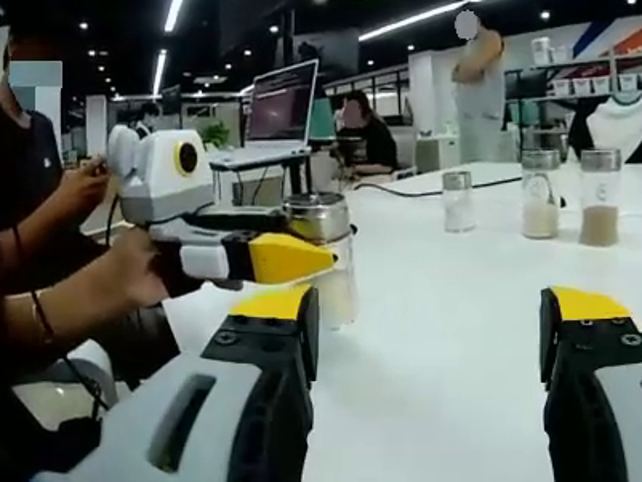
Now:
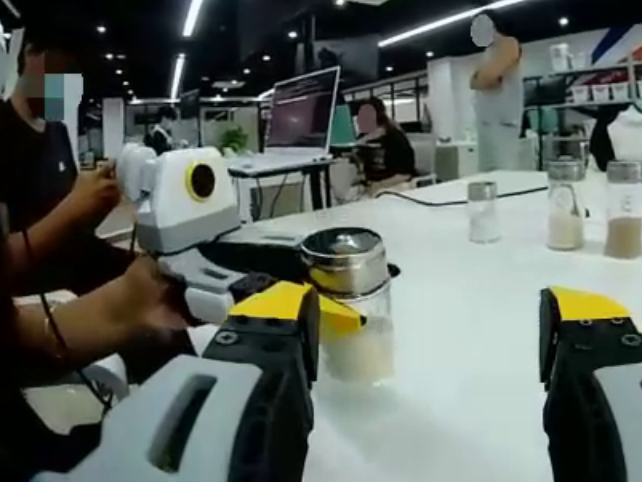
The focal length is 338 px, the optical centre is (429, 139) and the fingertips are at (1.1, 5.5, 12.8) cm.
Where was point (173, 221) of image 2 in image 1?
[162, 192]
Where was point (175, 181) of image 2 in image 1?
[164, 156]
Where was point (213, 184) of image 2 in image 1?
[196, 163]
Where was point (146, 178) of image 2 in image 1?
[136, 156]
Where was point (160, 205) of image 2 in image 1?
[152, 177]
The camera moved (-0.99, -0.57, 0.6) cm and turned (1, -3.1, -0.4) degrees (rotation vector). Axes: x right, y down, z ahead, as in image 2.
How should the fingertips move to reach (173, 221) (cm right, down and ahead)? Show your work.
In image 1: (162, 192)
Lens distortion: too large to triangulate
Depth ≈ 15.7 cm
Right of the camera ≈ -15.5 cm
Down from the camera ≈ 5.0 cm
From the fingertips = (right, down, depth) - fingertips = (-15.5, 5.0, 15.7) - (1.1, 5.5, 12.8) = (-16.6, -0.5, 2.9) cm
Is that point where the fingertips would close? no
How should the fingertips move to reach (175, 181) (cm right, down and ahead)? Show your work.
In image 1: (164, 156)
Lens distortion: too large to triangulate
Depth ≈ 16.4 cm
Right of the camera ≈ -15.7 cm
Down from the camera ≈ 2.6 cm
From the fingertips = (right, down, depth) - fingertips = (-15.7, 2.6, 16.4) - (1.1, 5.5, 12.8) = (-16.8, -2.9, 3.6) cm
Is that point where the fingertips would close? no
